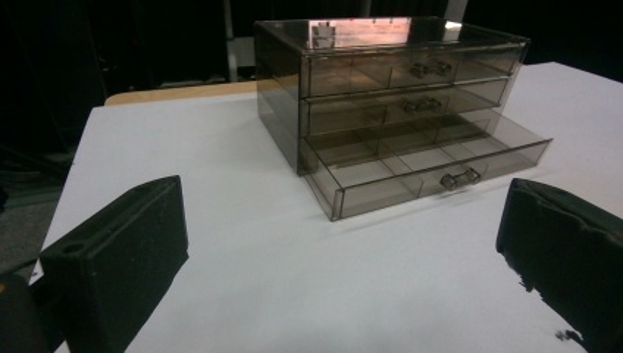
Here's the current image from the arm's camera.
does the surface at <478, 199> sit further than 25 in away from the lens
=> no
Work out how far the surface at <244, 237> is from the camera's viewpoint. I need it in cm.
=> about 22.5 cm
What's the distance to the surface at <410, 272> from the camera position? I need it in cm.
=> about 20.7 cm
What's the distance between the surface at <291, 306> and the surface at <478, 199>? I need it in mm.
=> about 184 mm
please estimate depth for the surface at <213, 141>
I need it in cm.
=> about 32.9 cm
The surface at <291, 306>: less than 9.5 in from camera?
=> yes
